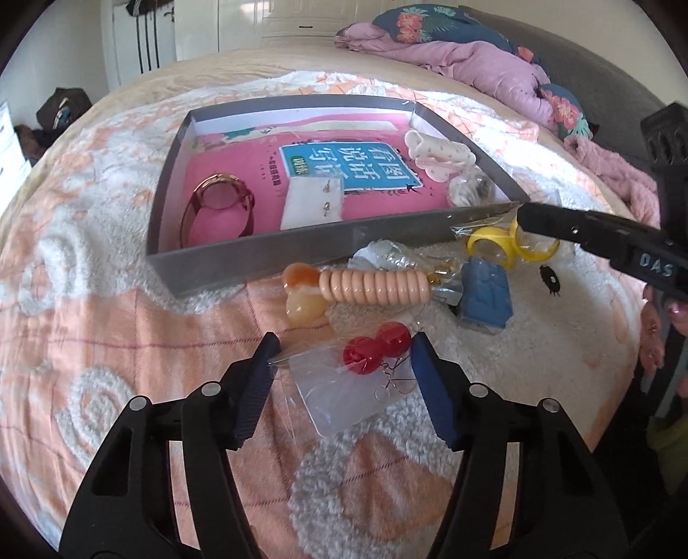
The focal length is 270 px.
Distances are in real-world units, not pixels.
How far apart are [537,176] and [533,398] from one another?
1.173ft

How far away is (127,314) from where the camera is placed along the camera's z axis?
119 mm

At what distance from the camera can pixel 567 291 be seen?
17.8 cm

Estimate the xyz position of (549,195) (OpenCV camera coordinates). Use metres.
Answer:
(0.292, -0.113, 0.279)

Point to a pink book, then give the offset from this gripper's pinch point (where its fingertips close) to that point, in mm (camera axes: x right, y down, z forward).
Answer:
(241, 159), offset (-97, -143, 91)

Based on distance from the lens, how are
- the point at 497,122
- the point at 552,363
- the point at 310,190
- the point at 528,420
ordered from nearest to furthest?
the point at 528,420
the point at 552,363
the point at 310,190
the point at 497,122

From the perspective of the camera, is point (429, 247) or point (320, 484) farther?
point (429, 247)

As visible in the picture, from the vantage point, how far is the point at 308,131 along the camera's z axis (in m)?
0.27

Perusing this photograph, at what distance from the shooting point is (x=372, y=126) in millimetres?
303

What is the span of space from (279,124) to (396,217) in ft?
0.75

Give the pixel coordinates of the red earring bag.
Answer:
(344, 383)

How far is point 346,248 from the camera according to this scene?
158 mm

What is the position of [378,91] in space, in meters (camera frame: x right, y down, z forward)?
(0.057, -0.302, 0.361)

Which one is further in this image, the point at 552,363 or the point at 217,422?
the point at 552,363

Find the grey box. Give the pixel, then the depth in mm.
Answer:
[275, 254], 140 mm

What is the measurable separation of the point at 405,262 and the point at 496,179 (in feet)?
0.58

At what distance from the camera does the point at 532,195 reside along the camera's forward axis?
25.8 cm

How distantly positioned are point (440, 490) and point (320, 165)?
25.2 centimetres

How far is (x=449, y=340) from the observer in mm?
140

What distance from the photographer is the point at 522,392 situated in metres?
0.12
